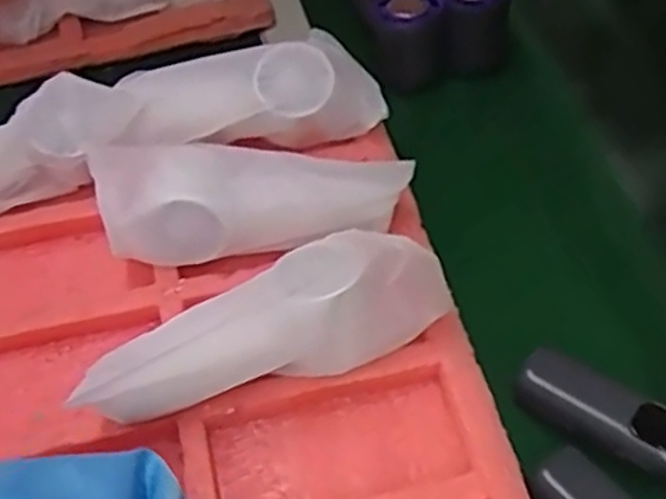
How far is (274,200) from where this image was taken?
0.481 metres

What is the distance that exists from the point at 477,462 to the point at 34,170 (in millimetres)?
337

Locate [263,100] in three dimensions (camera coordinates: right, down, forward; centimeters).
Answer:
(-4.6, -9.8, 53.1)

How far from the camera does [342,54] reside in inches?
22.35

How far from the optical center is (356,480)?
0.439 m

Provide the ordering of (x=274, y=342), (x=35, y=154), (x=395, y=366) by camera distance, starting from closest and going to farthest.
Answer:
(x=274, y=342) → (x=395, y=366) → (x=35, y=154)

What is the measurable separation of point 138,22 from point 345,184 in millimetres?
290

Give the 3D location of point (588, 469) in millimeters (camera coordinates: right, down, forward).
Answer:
(142, 122, 447)

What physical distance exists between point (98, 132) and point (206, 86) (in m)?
0.080

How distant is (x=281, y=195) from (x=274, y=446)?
0.491 ft

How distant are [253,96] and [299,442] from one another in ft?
0.752

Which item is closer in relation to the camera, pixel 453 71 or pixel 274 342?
pixel 274 342

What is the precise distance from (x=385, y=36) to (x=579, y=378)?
11.65 inches

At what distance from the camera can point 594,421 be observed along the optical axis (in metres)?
0.447

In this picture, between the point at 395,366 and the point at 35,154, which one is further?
the point at 35,154

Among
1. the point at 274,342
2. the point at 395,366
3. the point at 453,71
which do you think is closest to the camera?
the point at 274,342

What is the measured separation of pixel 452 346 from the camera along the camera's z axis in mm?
462

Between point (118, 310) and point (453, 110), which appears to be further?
point (453, 110)

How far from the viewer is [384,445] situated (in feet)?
1.474

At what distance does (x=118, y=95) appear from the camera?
0.529 metres

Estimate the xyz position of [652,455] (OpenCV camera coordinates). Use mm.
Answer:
(171, 111, 434)

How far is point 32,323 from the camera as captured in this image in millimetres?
482

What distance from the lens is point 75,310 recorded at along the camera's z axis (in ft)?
1.577
